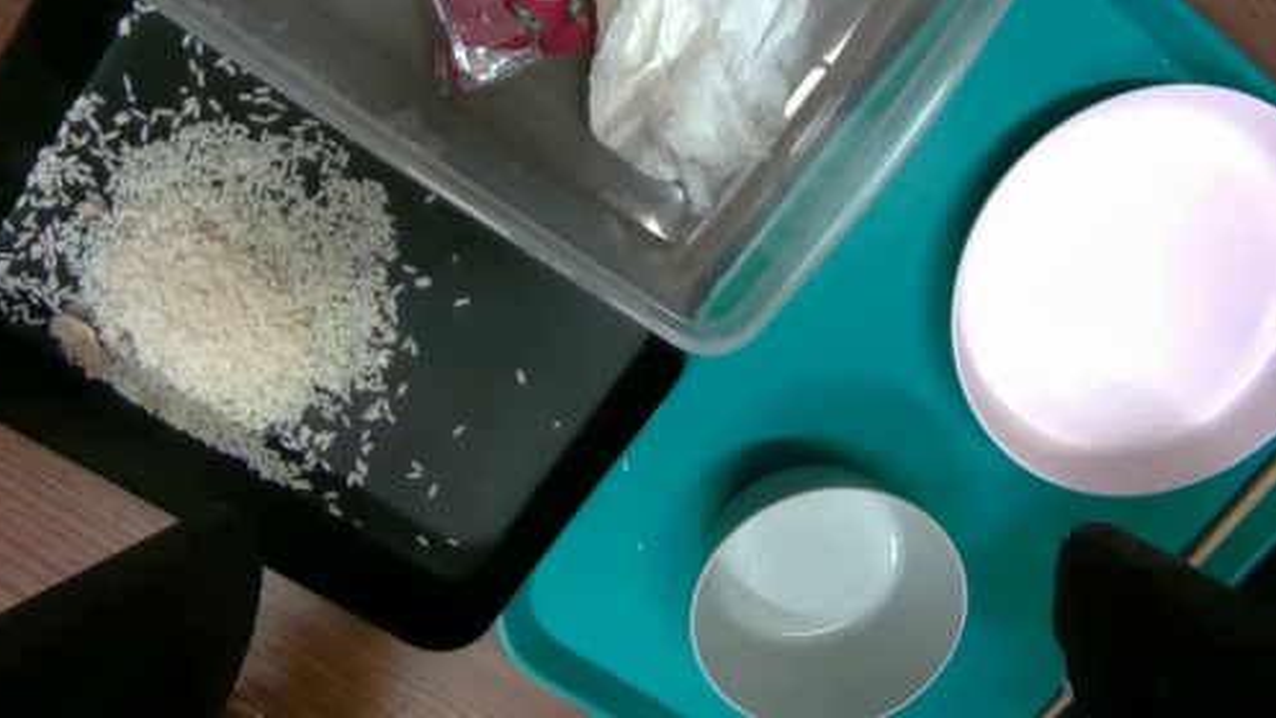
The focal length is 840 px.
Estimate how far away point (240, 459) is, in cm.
37.5
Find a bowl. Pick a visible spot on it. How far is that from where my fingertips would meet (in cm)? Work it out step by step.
Where the fingertips would meet: pixel (653, 553), depth ≈ 9.5 cm
Bowl: pixel (832, 580), depth ≈ 40.6 cm
Forward = object depth − fingertip depth = 40.6 − 9.5 = 31.1 cm
Right of the fingertips ≈ 8.4 cm
Down from the fingertips ≈ 12.3 cm
Distance = √(forward² + right² + down²) = √(31.1² + 8.4² + 12.3²) = 34.5 cm
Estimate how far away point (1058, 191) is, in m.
0.370
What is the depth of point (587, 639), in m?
0.408
